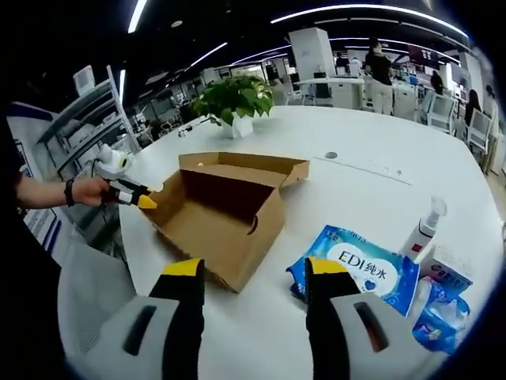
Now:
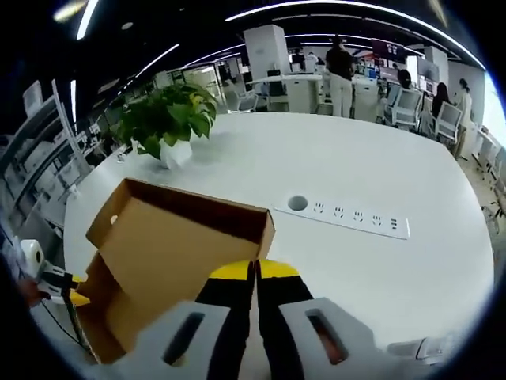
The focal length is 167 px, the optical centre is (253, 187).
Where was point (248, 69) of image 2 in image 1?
[295, 70]
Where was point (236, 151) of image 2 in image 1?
[288, 129]
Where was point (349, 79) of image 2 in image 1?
[390, 84]
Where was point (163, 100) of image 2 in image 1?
[235, 85]
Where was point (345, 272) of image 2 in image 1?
[362, 193]
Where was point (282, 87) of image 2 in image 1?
[328, 89]
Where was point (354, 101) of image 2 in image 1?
[394, 106]
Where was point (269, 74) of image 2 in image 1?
[315, 75]
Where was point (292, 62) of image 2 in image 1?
[336, 65]
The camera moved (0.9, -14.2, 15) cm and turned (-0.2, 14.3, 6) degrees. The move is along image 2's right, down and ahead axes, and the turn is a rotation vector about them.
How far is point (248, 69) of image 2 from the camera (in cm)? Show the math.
Same point in image 1: (295, 70)
Lens distortion: too large to triangulate
Depth by eye: about 449.5 cm
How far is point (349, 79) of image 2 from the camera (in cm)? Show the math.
Same point in image 1: (390, 84)
Lens distortion: too large to triangulate
Depth by eye: about 165.4 cm
